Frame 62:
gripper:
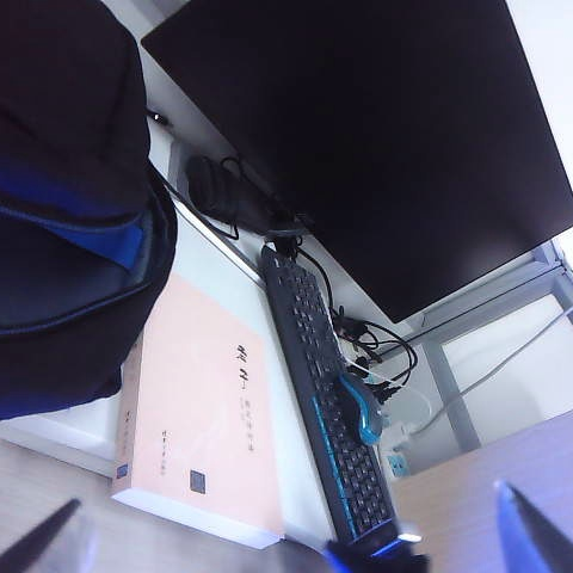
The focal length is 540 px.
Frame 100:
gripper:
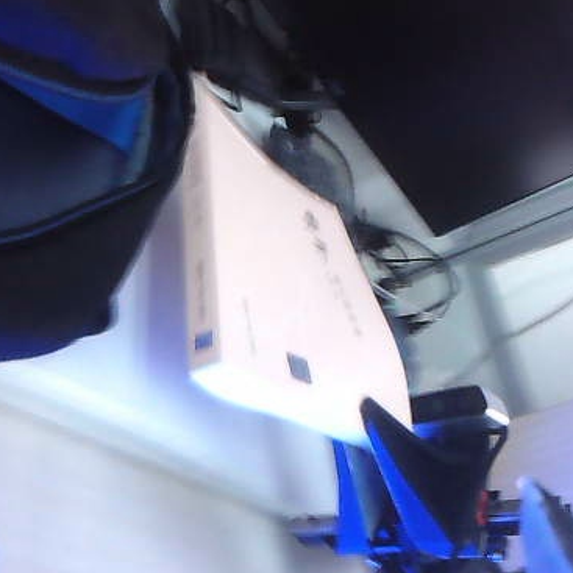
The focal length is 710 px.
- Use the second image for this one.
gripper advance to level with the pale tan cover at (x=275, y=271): 26 centimetres
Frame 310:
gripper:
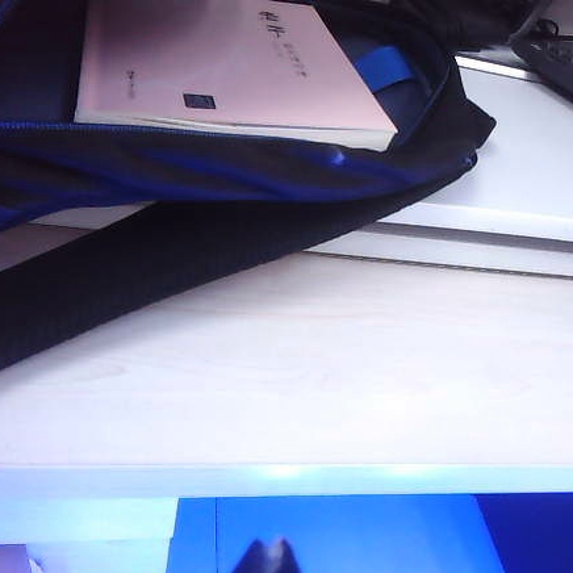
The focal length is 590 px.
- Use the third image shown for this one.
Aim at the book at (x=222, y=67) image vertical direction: Up
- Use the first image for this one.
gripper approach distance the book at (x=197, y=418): 25 centimetres
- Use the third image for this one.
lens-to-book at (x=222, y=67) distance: 34 centimetres
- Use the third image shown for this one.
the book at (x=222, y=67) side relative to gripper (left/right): Left
